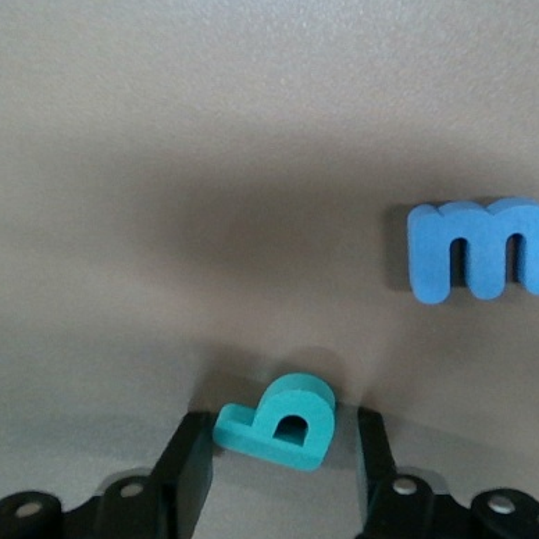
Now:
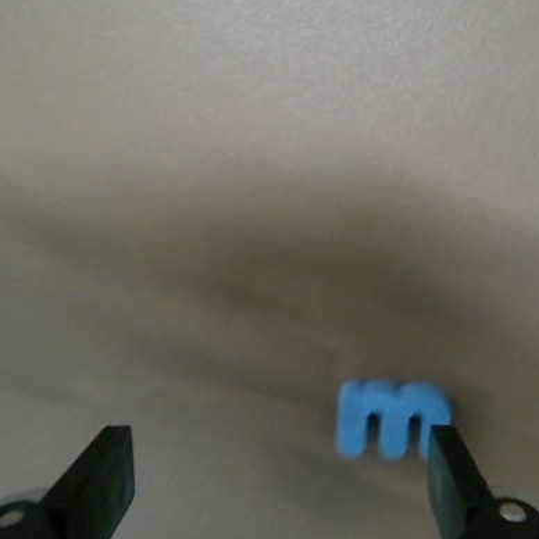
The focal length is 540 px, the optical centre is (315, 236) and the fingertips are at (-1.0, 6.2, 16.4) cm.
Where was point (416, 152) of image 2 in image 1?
out of view
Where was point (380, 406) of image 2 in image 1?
[465, 230]
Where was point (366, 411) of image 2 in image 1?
[446, 240]
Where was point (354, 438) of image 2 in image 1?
[437, 277]
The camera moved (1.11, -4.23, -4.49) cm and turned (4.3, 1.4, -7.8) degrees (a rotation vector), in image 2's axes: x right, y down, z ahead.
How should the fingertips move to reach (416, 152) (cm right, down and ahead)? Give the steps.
Same point in image 1: out of view, so can't triangulate
Estimated depth ≈ 16.2 cm
Right of the camera = (x − centre x) × depth / focal length = (416 − 315) × 16.2 / 540 = 3.0 cm
Down from the camera = (y − centre y) × depth / focal length = (152 − 236) × 16.2 / 540 = -2.5 cm
Offset = (right, down, depth) − fingertips = (3.0, -2.5, 16.2) − (-1.0, 6.2, 16.4) = (4.0, -8.7, -0.2) cm
Would closing now pinch that exact spot? no
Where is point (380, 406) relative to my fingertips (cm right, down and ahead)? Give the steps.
Same point in image 1: (465, 230)
Lens distortion: small
Corrected for the turn = (465, 230) rotated by (-4.3, -1.4, 7.8) degrees = (448, 290)
Parallax in y = 290 − 406 = -116 px
Pixels from centre = 290 − 236 = 54 px
Depth = (focal length × move down − pixels from centre × move ahead) / parallax = (540 × (-4.23) − 54 × (-4.49)) / (-116) = (-2284.2 − (-242.46)) / (-116) = -2041.74 / (-116) = 17.6 cm
Right of the camera = (x − centre x) × depth / focal length = (380 − 315) × 17.6 / 540 = 2.1 cm
Down from the camera = (y − centre y) × depth / focal length = (406 − 236) × 17.6 / 540 = 5.5 cm
Offset = (right, down, depth) − fingertips = (2.1, 5.5, 17.6) − (-1.0, 6.2, 16.4) = (3.1, -0.7, 1.2) cm
Would closing now pinch that exact spot? maybe
